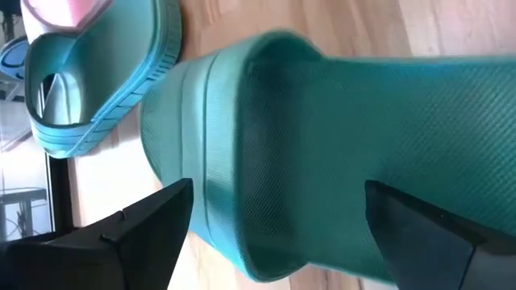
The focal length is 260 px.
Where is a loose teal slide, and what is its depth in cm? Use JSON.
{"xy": [323, 153], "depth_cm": 11.8}
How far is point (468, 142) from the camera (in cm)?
9.0
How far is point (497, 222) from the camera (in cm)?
8.6
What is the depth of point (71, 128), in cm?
25.9
